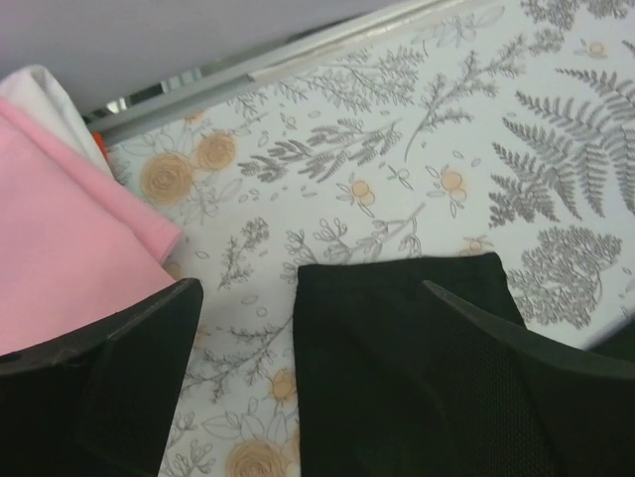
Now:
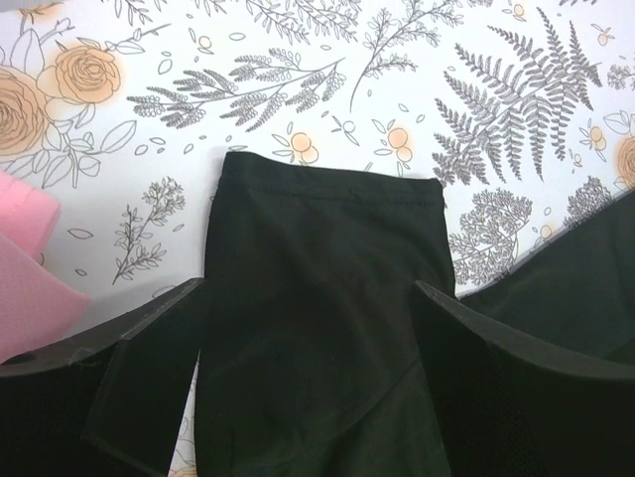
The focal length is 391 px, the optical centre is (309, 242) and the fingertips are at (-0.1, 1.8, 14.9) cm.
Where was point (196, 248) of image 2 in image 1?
[276, 270]
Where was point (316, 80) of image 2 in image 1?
[375, 139]
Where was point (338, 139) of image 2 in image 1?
[393, 185]
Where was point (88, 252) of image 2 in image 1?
[205, 268]
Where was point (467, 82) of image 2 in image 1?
[530, 125]
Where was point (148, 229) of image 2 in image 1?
[243, 253]
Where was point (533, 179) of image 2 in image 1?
[622, 215]
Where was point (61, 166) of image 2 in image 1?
[195, 210]
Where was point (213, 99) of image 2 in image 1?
[294, 161]
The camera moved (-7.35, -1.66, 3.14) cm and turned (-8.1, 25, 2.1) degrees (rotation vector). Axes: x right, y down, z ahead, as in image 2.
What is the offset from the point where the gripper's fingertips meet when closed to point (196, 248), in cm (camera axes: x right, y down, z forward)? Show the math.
In image 1: (276, 270)
Lens distortion: small
Without the rotation = (276, 270) rotated by (8.1, -25, -2.1) degrees = (85, 219)
Shift in x = 85 - 196 = -111 px
Pixels from centre = 85 - 309 = -224 px
Depth = (focal length · move right - pixels from centre · move ahead) / shift = (391 · (-7.35) - (-224) · 3.14) / (-111) = (-2873.85 - (-703.36)) / (-111) = -2170.49 / (-111) = 19.6 cm
Right of the camera = (x - centre x) · depth / focal length = (196 - 309) · 19.6 / 391 = -5.7 cm
Down from the camera = (y - centre y) · depth / focal length = (248 - 242) · 19.6 / 391 = 0.3 cm
From the fingertips = (right, down, depth) - fingertips = (-5.7, 0.3, 19.6) - (-0.1, 1.8, 14.9) = (-5.6, -1.5, 4.7) cm
Between the fingers? no
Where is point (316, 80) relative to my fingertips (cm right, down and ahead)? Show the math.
In image 1: (375, 139)
Lens distortion: small
Without the rotation = (375, 139) rotated by (8.1, -25, -2.1) degrees = (195, 74)
Shift in x = 195 - 316 = -121 px
Pixels from centre = 195 - 309 = -114 px
Depth = (focal length · move right - pixels from centre · move ahead) / shift = (391 · (-7.35) - (-114) · 3.14) / (-121) = (-2873.85 - (-357.96)) / (-121) = -2515.89 / (-121) = 20.8 cm
Right of the camera = (x - centre x) · depth / focal length = (316 - 309) · 20.8 / 391 = 0.4 cm
Down from the camera = (y - centre y) · depth / focal length = (80 - 242) · 20.8 / 391 = -8.6 cm
From the fingertips = (right, down, depth) - fingertips = (0.4, -8.6, 20.8) - (-0.1, 1.8, 14.9) = (0.5, -10.4, 5.9) cm
Between the fingers? no
